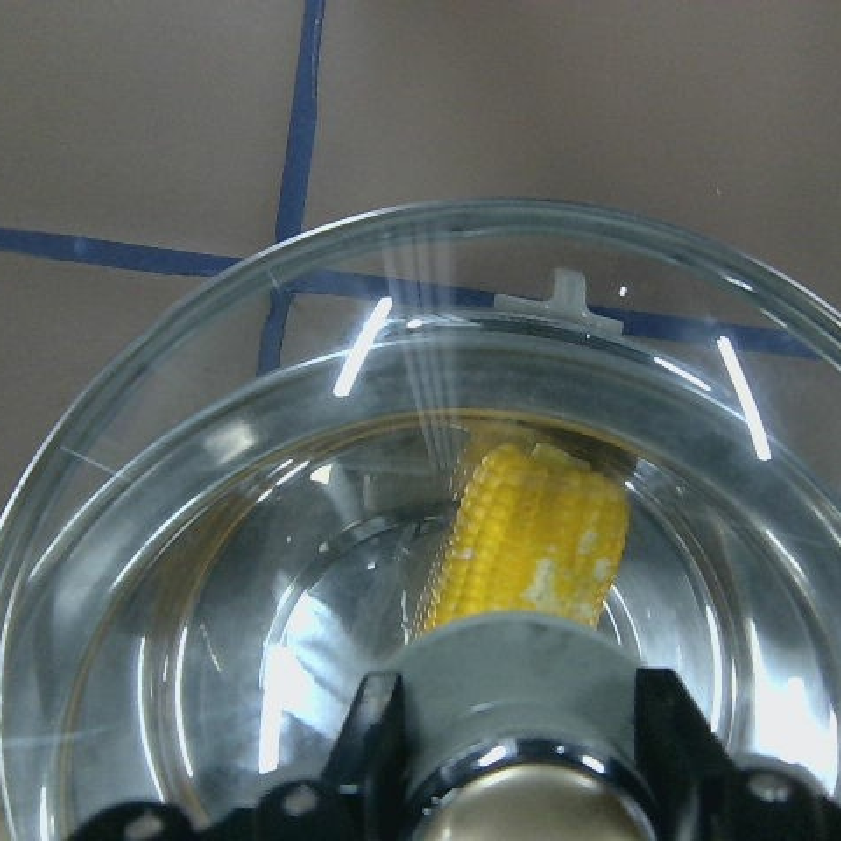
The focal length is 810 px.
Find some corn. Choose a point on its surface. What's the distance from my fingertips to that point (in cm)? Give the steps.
Where the fingertips would meet: pixel (515, 713), depth ≈ 16.0 cm
Corn: pixel (540, 530), depth ≈ 23.3 cm
Ahead = object depth − fingertip depth = 23.3 − 16.0 = 7.3 cm
Right of the fingertips ≈ 1.2 cm
Down from the fingertips ≈ -2.6 cm
Total distance = √(ahead² + right² + down²) = √(7.3² + 1.2² + (-2.6)²) = 7.8 cm
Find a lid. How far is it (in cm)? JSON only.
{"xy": [219, 538], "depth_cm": 25.0}
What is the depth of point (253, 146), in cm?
31.5
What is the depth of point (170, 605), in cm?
23.7
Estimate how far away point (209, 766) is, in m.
0.259
